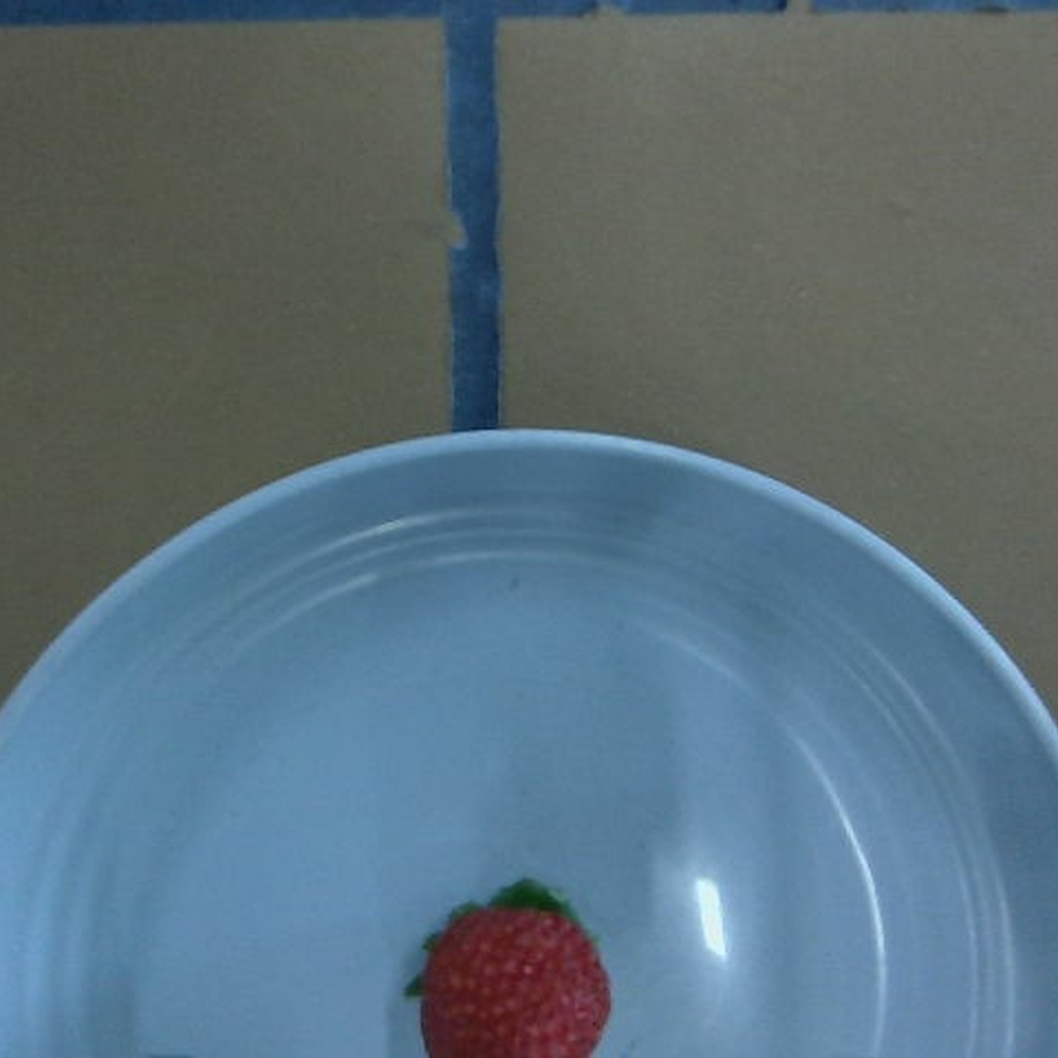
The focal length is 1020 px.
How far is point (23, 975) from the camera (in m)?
0.170
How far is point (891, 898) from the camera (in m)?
0.182
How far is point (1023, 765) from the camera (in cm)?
16.8
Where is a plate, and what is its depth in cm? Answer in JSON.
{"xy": [153, 726], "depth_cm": 17.5}
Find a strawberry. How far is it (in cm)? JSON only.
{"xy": [519, 984], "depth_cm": 17.7}
